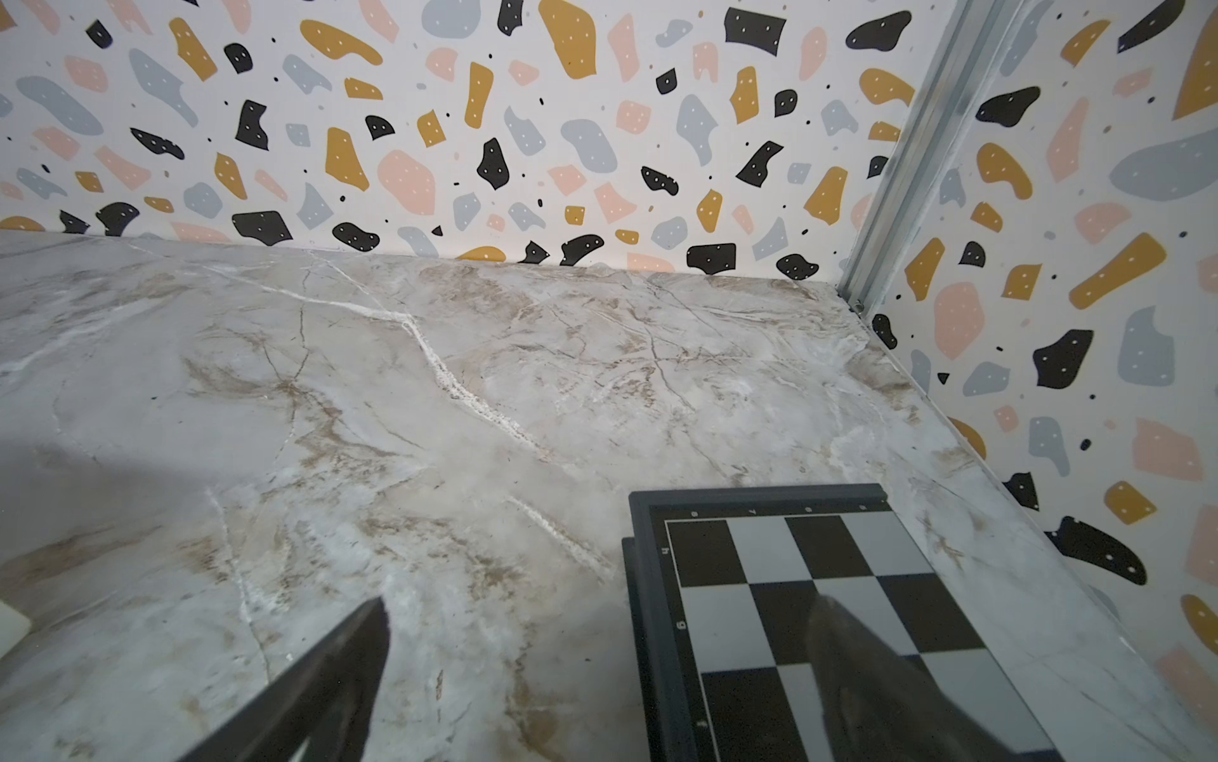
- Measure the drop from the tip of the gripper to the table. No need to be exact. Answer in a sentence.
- The drop is 10 centimeters.
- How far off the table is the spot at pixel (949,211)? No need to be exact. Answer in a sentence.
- It's 9 centimeters up.
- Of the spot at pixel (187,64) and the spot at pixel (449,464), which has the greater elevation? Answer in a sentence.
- It's the spot at pixel (187,64).
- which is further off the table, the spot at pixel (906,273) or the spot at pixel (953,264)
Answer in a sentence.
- It's the spot at pixel (953,264).
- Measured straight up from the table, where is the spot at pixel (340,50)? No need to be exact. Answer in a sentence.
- It's 16 centimeters up.
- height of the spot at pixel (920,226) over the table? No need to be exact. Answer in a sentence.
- Its height is 7 centimeters.
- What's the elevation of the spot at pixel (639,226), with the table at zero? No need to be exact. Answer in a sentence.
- It's 4 centimeters up.
